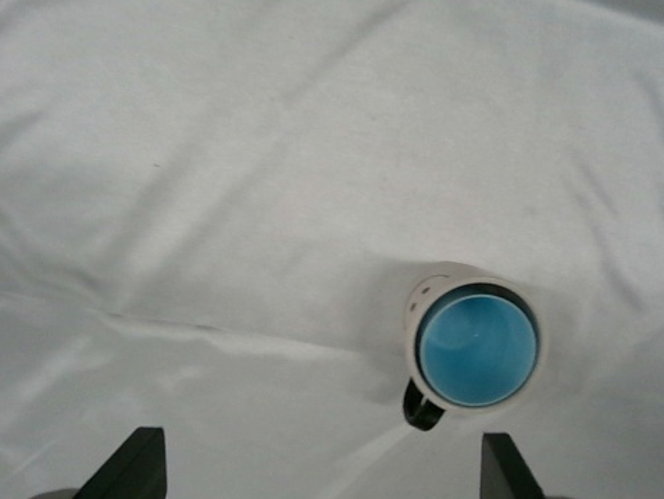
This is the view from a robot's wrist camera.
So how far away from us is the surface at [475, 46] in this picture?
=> 16.0 inches
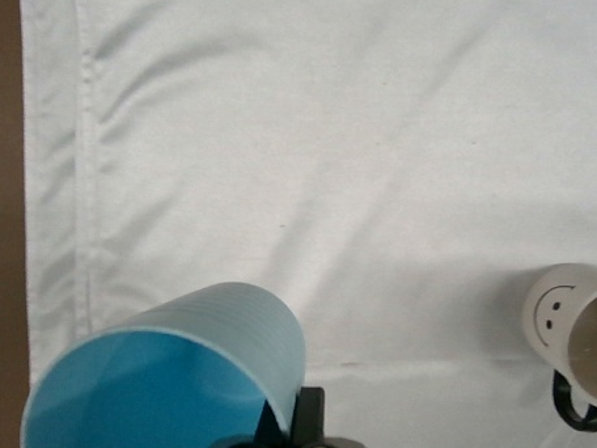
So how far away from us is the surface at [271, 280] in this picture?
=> 16.9 inches
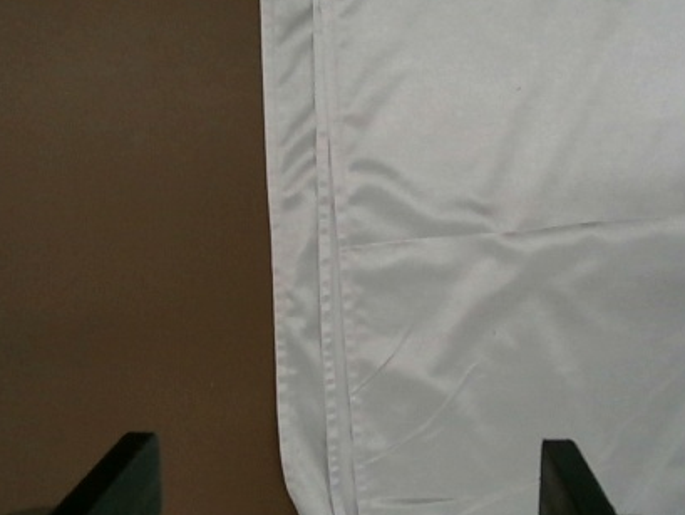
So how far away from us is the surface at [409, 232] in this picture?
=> 22.1 inches
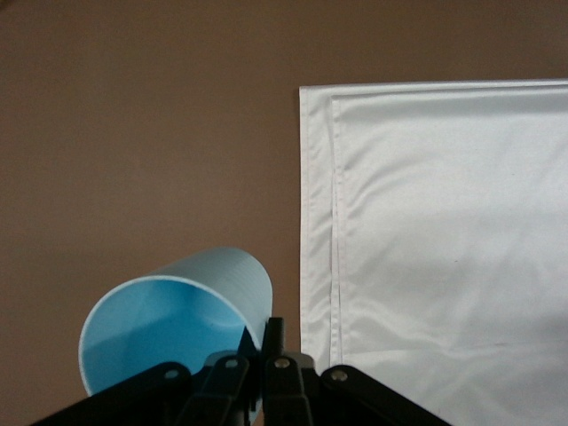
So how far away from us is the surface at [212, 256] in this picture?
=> 7.1 inches
